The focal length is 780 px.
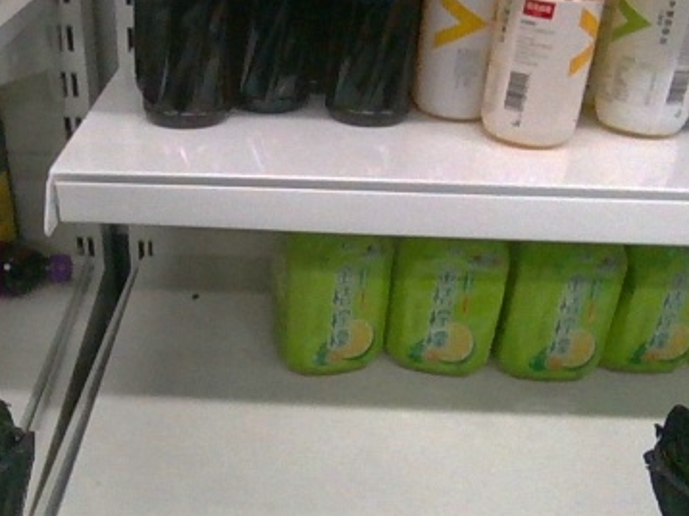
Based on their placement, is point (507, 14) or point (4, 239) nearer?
point (507, 14)

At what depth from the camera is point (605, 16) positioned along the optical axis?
0.564m

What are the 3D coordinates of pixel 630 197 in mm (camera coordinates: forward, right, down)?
(497, 176, -38)

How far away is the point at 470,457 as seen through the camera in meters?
0.647

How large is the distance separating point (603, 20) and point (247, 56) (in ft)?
0.834

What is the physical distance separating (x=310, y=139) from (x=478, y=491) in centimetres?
30.6

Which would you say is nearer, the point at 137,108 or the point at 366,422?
the point at 137,108

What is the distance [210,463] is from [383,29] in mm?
360

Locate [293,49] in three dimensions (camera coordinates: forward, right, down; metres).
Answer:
(0.560, -0.038, -0.151)

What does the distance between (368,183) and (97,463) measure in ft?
1.073

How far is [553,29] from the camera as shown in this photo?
49.8 cm

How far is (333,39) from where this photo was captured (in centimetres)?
55.0

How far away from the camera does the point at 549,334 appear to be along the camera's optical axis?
0.702 m

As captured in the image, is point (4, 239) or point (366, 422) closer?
point (366, 422)

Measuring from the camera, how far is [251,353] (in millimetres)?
744

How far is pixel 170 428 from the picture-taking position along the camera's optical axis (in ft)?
2.136

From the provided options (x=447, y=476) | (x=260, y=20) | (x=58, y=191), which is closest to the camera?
(x=58, y=191)

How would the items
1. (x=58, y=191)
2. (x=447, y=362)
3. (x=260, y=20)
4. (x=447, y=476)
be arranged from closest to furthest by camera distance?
(x=58, y=191), (x=260, y=20), (x=447, y=476), (x=447, y=362)

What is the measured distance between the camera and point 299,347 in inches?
27.55

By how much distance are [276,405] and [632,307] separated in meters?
0.327

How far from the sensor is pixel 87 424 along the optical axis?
649mm

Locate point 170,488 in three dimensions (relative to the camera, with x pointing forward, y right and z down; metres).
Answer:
(0.596, -0.137, 0.180)

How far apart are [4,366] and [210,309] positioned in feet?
0.695
